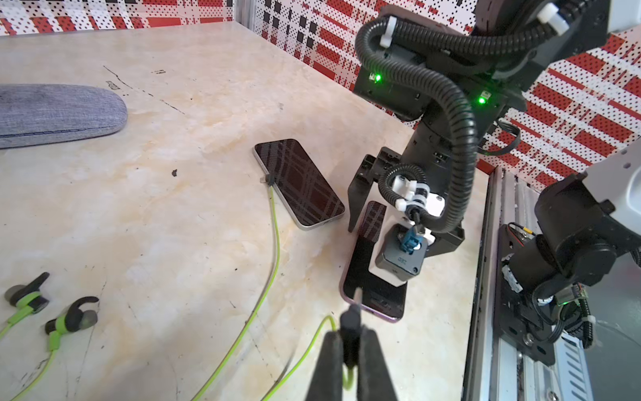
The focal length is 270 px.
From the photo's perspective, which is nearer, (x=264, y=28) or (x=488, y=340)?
(x=488, y=340)

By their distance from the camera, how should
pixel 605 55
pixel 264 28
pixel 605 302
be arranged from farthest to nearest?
pixel 264 28, pixel 605 55, pixel 605 302

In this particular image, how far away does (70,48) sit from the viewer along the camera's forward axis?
1.449 ft

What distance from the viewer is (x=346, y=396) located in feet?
0.724

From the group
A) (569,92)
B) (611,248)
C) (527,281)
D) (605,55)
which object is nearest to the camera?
(611,248)

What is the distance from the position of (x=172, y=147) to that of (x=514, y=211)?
564mm

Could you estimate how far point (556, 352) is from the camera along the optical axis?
297mm

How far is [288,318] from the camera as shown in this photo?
0.854 feet

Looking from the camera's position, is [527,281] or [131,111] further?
[131,111]

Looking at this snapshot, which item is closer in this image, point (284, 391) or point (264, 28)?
point (284, 391)

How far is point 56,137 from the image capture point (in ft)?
1.034

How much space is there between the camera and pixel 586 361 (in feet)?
0.986

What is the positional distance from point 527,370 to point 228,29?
0.802 metres

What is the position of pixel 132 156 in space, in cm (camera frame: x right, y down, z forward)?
(-21.5, -4.8, 33.7)

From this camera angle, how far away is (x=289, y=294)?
0.275m

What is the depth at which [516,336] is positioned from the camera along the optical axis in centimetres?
29.0

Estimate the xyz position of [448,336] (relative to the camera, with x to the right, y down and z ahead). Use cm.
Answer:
(14.0, 13.7, 28.5)

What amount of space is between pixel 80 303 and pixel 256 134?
27.4cm

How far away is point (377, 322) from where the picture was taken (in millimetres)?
277

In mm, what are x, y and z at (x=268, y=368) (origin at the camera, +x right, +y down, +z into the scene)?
(-41, 128, 231)

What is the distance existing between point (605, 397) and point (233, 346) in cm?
40.2

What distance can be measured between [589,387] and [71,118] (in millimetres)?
626

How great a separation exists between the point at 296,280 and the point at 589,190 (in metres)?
0.318
